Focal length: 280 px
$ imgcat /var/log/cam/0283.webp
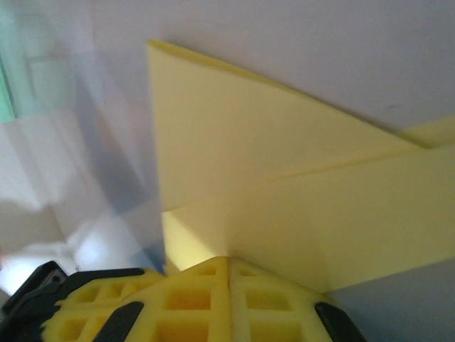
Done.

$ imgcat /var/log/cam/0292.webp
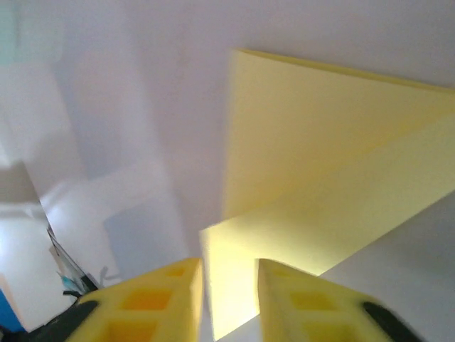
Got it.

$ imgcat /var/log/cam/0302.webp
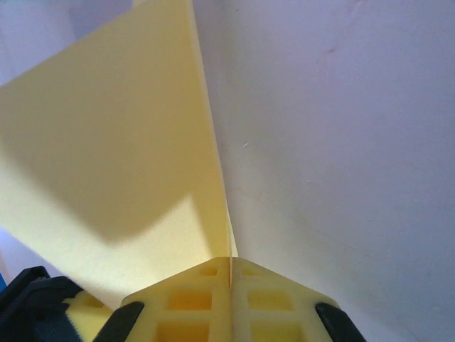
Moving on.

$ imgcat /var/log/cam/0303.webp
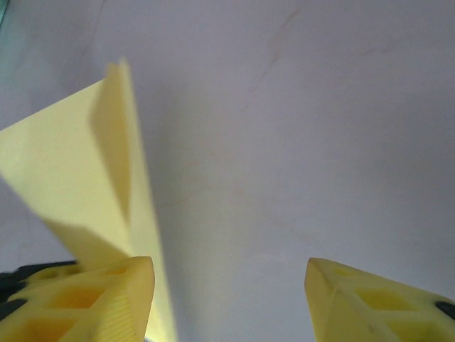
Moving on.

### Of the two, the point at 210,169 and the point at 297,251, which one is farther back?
point at 210,169

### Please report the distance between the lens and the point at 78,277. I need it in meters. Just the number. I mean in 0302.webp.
0.125

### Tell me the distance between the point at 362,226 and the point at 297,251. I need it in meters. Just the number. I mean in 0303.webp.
0.039

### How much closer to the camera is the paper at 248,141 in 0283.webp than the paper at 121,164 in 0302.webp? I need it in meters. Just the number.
0.036

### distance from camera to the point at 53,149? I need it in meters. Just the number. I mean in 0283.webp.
0.300

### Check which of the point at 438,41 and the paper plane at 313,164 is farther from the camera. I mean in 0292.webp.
paper plane at 313,164

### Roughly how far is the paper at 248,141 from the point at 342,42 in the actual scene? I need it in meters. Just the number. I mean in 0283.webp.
0.029

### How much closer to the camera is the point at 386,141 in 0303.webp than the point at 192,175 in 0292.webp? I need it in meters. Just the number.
0.028

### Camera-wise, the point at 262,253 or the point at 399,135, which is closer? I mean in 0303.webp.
point at 399,135

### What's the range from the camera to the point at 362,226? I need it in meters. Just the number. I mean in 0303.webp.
0.135

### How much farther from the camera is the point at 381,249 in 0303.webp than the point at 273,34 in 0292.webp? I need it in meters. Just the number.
0.042

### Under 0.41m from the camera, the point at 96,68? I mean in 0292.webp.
yes

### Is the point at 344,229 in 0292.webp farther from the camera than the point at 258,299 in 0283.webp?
yes

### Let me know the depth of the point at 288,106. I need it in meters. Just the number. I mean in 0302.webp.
0.081

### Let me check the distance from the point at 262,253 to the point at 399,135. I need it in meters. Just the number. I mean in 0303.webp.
0.098

